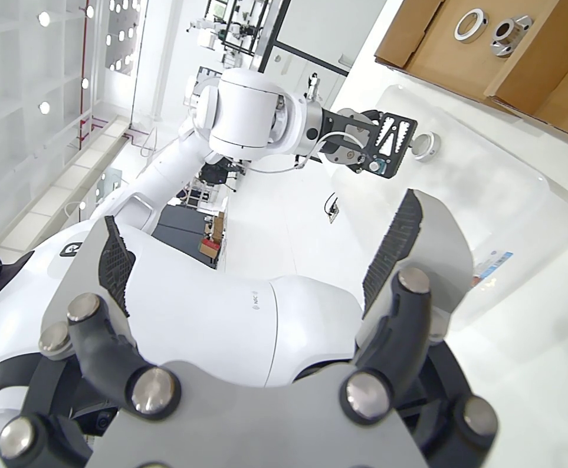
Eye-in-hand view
* **the flanged hub at <511, 35> z distance from camera:** 33.6 centimetres.
* **distance camera to pixel <36, 206>:** 541.6 centimetres.
* **depth diff pixel <32, 81> - pixel <492, 168>:** 407.7 centimetres.
